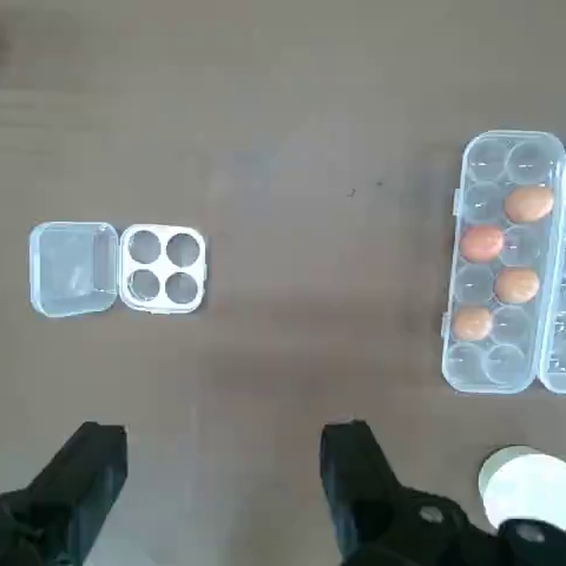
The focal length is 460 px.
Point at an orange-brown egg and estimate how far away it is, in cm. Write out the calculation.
Location: (518, 283)
Opposite edges: (517, 268), (517, 303)
Span in the image = 303 - 268 = 35 px
Actual span ≈ 4.1 cm
Depth = focal length · actual span / span in the image = 460 · 4.1 / 35 = 53.9 cm
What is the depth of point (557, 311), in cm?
53.7
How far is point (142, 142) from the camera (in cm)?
55.3
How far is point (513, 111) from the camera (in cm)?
52.8
